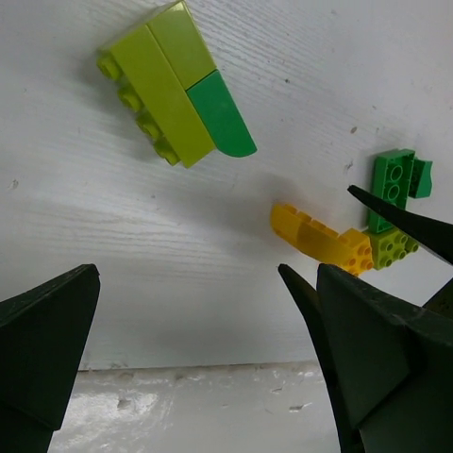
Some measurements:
How far into the scene is the green lego at (211, 99), counting from the camera? Answer in inches.

around 7 inches

